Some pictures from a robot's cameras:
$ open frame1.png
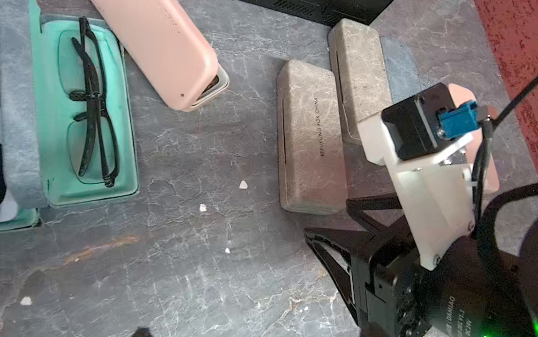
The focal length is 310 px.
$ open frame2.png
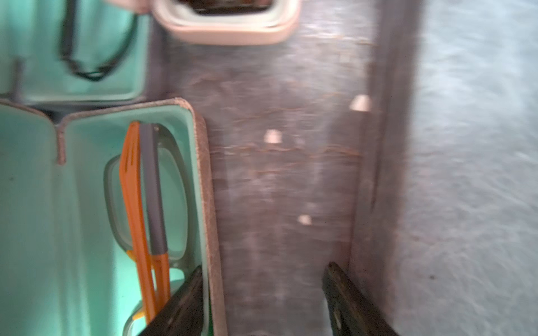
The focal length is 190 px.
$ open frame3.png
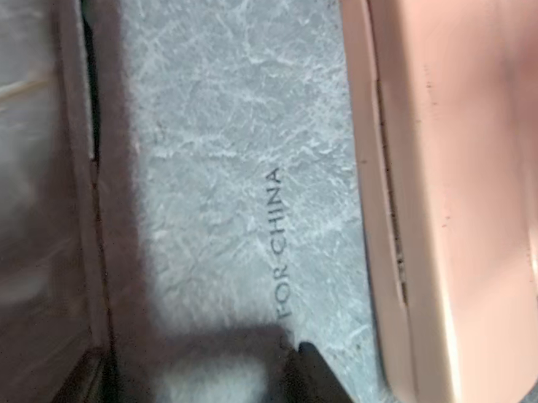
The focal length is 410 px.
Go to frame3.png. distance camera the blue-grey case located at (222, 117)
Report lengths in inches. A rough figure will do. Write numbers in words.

four inches

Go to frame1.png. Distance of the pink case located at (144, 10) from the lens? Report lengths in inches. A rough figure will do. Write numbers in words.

ten inches

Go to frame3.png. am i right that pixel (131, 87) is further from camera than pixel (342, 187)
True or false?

false

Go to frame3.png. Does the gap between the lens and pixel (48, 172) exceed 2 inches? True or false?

true

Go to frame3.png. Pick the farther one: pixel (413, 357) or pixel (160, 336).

pixel (413, 357)

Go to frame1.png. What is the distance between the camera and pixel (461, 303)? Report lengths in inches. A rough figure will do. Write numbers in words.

seven inches

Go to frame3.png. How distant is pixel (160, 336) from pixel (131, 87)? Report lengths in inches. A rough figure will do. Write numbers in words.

two inches

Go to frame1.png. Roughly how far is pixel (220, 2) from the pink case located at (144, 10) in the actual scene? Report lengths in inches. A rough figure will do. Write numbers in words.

six inches

